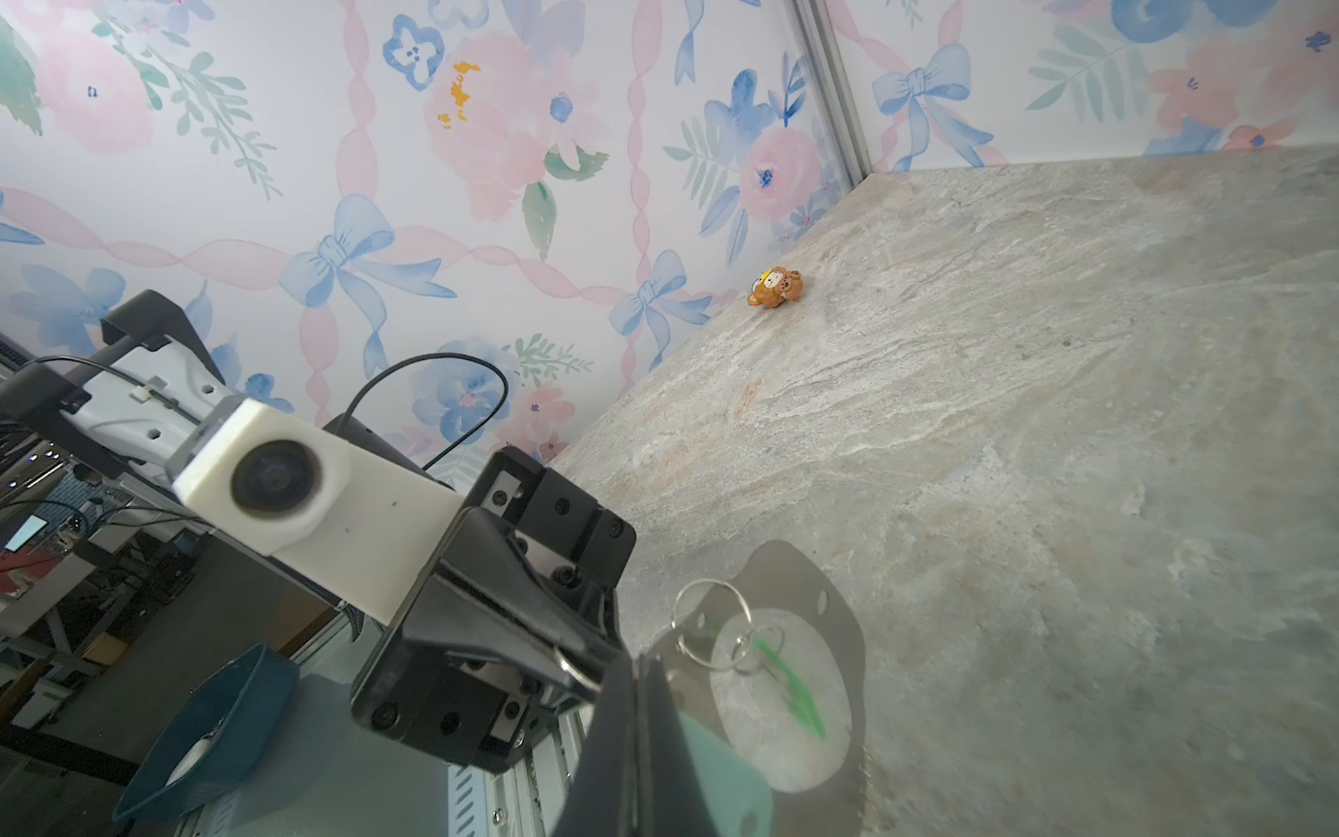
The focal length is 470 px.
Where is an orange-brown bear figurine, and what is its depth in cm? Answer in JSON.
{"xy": [778, 286], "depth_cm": 60.9}
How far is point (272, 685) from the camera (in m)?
0.652
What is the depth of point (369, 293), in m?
0.601
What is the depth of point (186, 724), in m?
0.707
